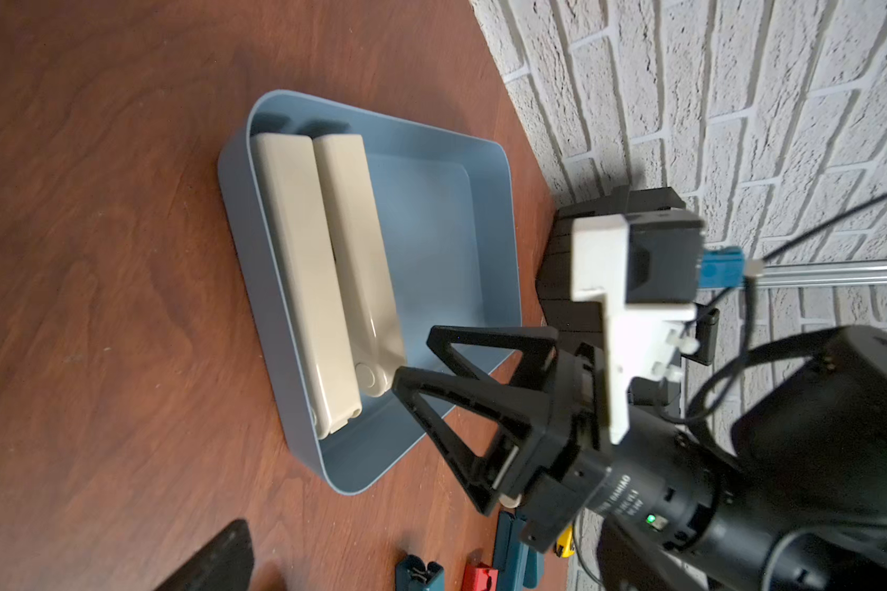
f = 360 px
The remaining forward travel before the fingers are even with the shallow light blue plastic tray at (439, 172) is 28 centimeters.
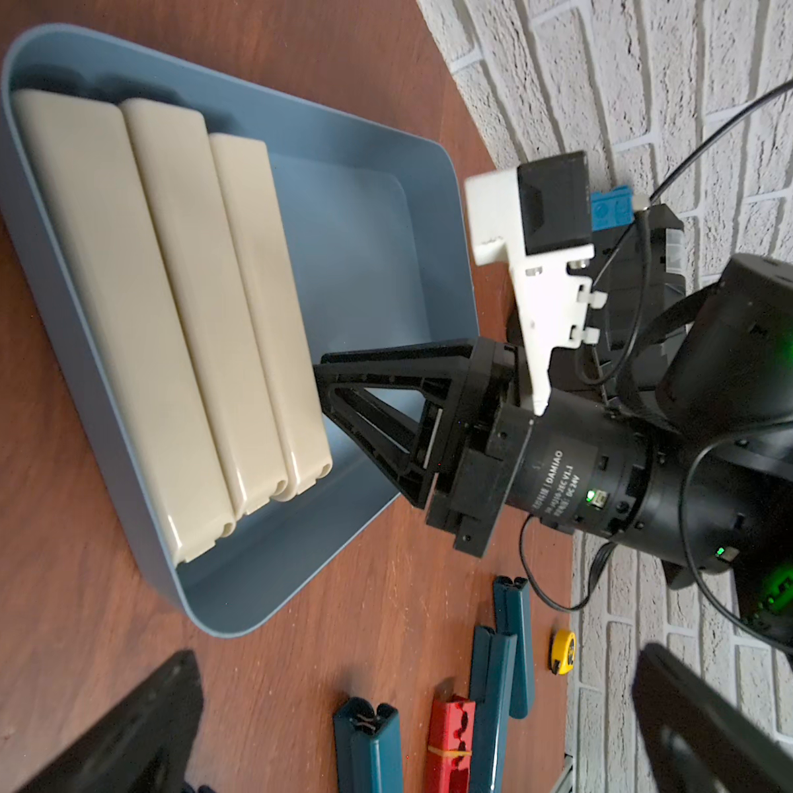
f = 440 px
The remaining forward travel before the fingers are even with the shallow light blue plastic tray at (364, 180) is 27 centimeters.
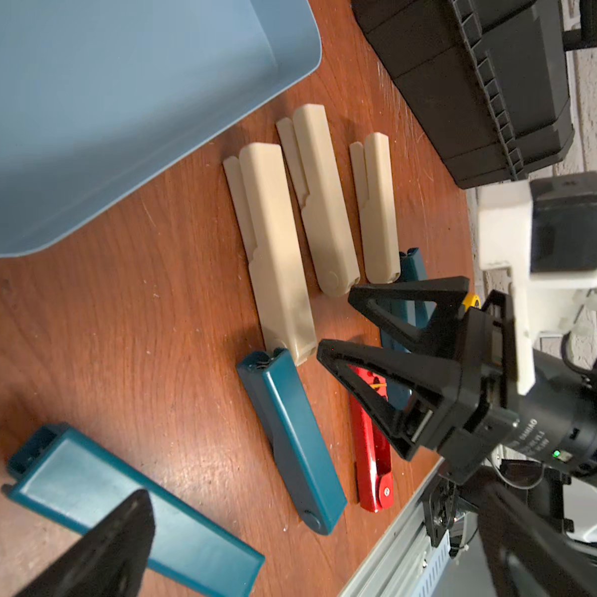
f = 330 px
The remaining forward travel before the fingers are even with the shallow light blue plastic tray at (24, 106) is 11 centimeters.
